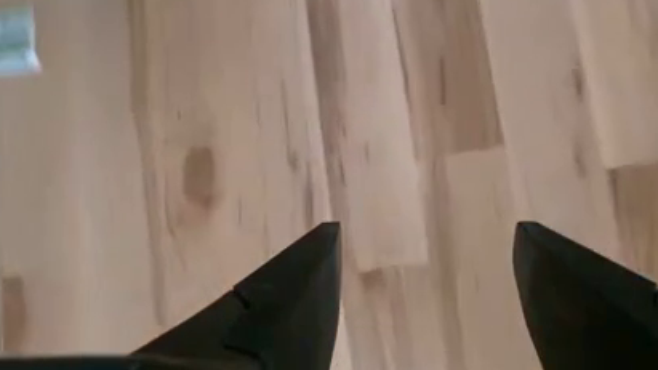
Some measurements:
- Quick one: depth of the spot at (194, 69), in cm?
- 28 centimetres
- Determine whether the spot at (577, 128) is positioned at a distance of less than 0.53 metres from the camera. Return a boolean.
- true
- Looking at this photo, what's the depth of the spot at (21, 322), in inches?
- 11 inches
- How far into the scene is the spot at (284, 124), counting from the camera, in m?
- 0.27 metres
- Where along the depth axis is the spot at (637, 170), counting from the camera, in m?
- 0.23 metres
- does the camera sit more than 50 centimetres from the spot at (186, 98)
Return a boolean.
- false
